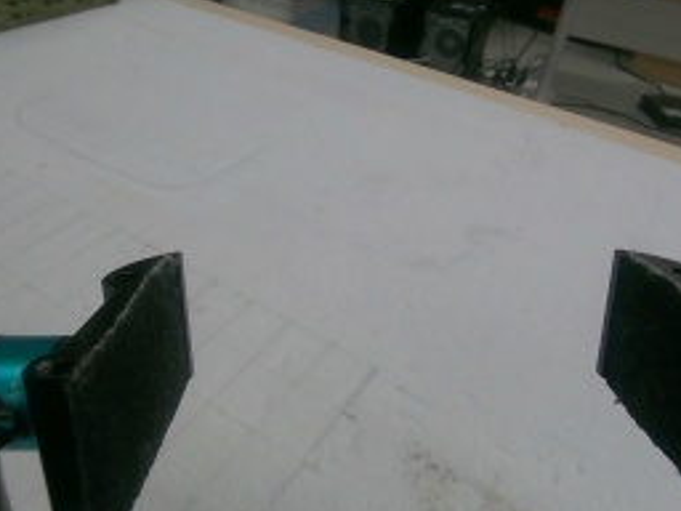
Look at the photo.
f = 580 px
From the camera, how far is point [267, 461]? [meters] 0.183 meters
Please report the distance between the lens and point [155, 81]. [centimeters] 39.2 centimeters
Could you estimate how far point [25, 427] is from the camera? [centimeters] 6.9 centimeters
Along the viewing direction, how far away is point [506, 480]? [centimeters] 18.6 centimeters
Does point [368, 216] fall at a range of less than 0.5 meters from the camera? Yes
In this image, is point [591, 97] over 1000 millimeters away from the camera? Yes
